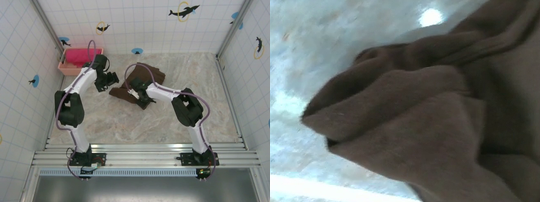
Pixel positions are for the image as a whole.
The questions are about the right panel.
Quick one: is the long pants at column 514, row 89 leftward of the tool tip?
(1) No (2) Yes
1
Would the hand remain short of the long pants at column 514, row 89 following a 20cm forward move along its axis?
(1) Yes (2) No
2
